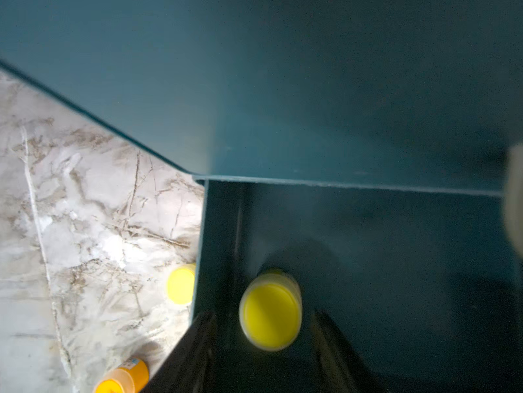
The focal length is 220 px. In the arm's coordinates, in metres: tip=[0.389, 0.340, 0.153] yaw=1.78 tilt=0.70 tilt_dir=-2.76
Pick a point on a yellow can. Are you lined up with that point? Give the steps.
Yellow can: at (271, 308)
Spot straight below the gripper: (270, 308)
Error right in the image ≈ 0.000 m
Error up in the image ≈ 0.000 m
Image right, in the arm's axes = (cos(yaw), sin(yaw)) = (cos(1.78), sin(1.78)) = (-0.208, 0.978)
Image up, in the arm's axes = (-sin(yaw), cos(yaw)) = (-0.978, -0.208)
Move = error right × image right + error up × image up = 0.000 × (-0.208, 0.978) + 0.000 × (-0.978, -0.208) = (0.000, 0.000) m
Goal = tip + move = (0.389, 0.340) + (0.000, 0.000) = (0.389, 0.340) m
Distance to move = √(0.000² + 0.000²) = 0.000 m
Lined up (within 0.02 m)? 0.000 < 0.02, so yes
